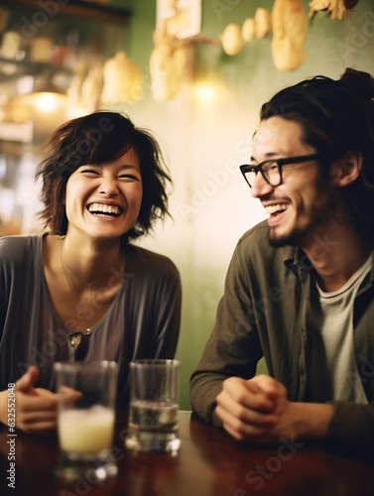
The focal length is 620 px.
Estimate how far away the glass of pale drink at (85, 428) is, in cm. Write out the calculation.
Opposite edges: (86, 362), (89, 481)
Physical size ≈ 17.2 cm
Size in the image = √((89 - 86)² + (481 - 362)²) = 119 px
Depth = focal length · physical size / size in the image = 620 · 17.2 / 119 = 89.6 cm
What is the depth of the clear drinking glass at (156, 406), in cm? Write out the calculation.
Opposite edges: (158, 359), (151, 451)
Physical size ≈ 15.2 cm
Size in the image = √((158 - 151)² + (451 - 359)²) = 92 px
Depth = focal length · physical size / size in the image = 620 · 15.2 / 92 = 102.4 cm
